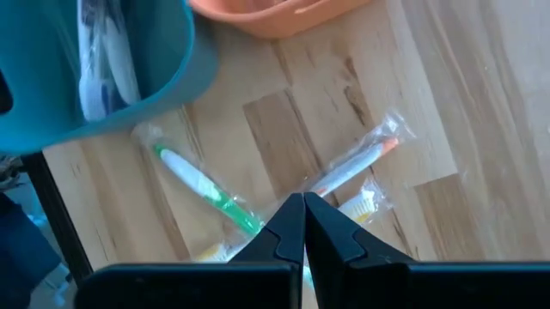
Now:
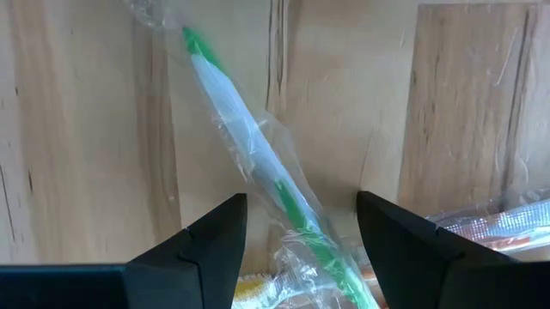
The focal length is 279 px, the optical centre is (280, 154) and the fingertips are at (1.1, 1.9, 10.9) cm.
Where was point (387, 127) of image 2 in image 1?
[253, 161]
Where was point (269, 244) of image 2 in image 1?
[223, 228]
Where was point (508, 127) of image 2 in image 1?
[305, 139]
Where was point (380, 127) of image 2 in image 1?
[250, 162]
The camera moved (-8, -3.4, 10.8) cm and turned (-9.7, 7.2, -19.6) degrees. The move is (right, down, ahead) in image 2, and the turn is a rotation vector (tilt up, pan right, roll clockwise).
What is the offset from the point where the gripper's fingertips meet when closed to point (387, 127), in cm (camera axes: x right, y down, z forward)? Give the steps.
Same point in image 1: (253, 161)
Lens distortion: small
With the camera's turn undone = (253, 161) rotated by (9.7, -7.2, 19.6) degrees = (224, 98)
Disparity in x = 224 - 387 = -163 px
Pixels from centre = 224 - 280 = -56 px
Depth = (focal length · move right - pixels from centre · move ahead) / disparity = (279 · (-8) - (-56) · 10.8) / (-163) = (-2232 - (-604.8)) / (-163) = -1627.2 / (-163) = 10.0 cm
Right of the camera = (x - centre x) · depth / focal length = (387 - 280) · 10.0 / 279 = 3.8 cm
Down from the camera = (y - centre y) · depth / focal length = (127 - 154) · 10.0 / 279 = -1.0 cm
Offset = (right, down, depth) - fingertips = (3.8, -1.0, 10.0) - (1.1, 1.9, 10.9) = (2.7, -2.9, -0.9) cm
If I closed now, would that point be between the fingertips? no
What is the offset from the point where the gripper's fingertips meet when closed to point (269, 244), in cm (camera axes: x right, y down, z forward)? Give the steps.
Same point in image 1: (223, 228)
Lens distortion: small
With the camera's turn undone = (223, 228) rotated by (9.7, -7.2, 19.6) degrees = (174, 152)
Disparity in x = 174 - 269 = -95 px
Pixels from centre = 174 - 280 = -106 px
Depth = (focal length · move right - pixels from centre · move ahead) / disparity = (279 · (-8) - (-106) · 10.8) / (-95) = (-2232 - (-1144.8)) / (-95) = -1087.2 / (-95) = 11.4 cm
Right of the camera = (x - centre x) · depth / focal length = (269 - 280) · 11.4 / 279 = -0.4 cm
Down from the camera = (y - centre y) · depth / focal length = (244 - 154) · 11.4 / 279 = 3.7 cm
Offset = (right, down, depth) - fingertips = (-0.4, 3.7, 11.4) - (1.1, 1.9, 10.9) = (-1.5, 1.8, 0.5) cm
If I closed now, would that point be between the fingertips? no
